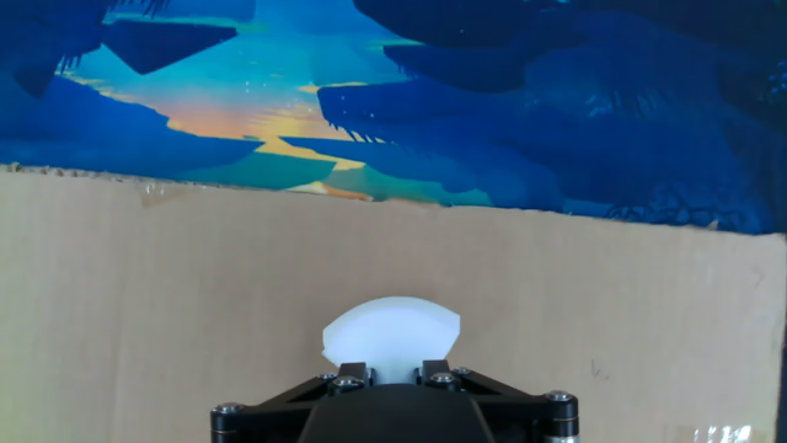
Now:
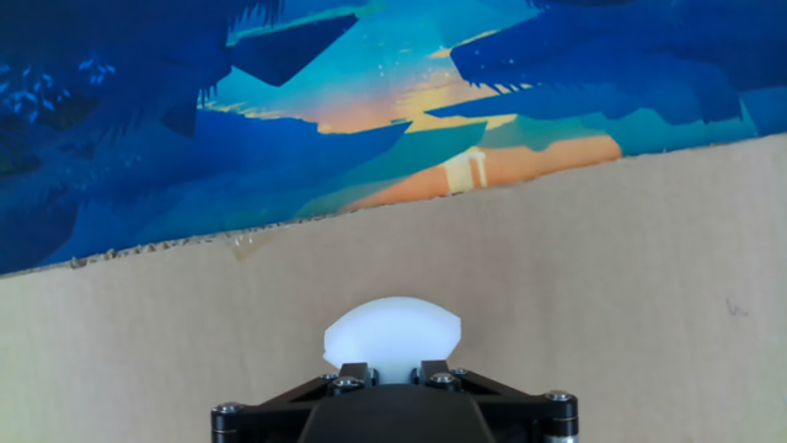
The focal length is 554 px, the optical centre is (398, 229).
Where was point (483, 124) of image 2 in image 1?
[332, 164]
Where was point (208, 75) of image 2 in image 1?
[76, 46]
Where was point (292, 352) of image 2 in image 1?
[79, 338]
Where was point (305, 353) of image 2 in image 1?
[93, 342]
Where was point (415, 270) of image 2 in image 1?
[228, 285]
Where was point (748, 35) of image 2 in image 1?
[583, 148]
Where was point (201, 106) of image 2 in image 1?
[59, 72]
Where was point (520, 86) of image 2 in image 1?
[375, 139]
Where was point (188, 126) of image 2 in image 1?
[40, 87]
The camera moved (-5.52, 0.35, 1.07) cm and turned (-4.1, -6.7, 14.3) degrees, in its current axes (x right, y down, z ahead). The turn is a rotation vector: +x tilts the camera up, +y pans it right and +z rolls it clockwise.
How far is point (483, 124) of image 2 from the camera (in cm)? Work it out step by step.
Match in image 1: (332, 164)
Lens distortion: small
Without the rotation = (332, 164) rotated by (4.1, 6.7, -14.3) degrees = (377, 135)
Disparity in x = 377 - 483 = -106 px
Pixels from centre = 377 - 398 = -21 px
Depth = (focal length · move right - pixels from centre · move ahead) / disparity = (554 · (-5.52) - (-21) · 1.07) / (-106) = (-3058.08 - (-22.47)) / (-106) = -3035.61 / (-106) = 28.6 cm
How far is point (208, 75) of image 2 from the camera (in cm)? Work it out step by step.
Match in image 1: (76, 46)
Lens distortion: small
Without the rotation = (76, 46) rotated by (4.1, 6.7, -14.3) degrees = (114, 89)
Disparity in x = 114 - 208 = -94 px
Pixels from centre = 114 - 398 = -284 px
Depth = (focal length · move right - pixels from centre · move ahead) / disparity = (554 · (-5.52) - (-284) · 1.07) / (-94) = (-3058.08 - (-303.88)) / (-94) = -2754.2 / (-94) = 29.3 cm
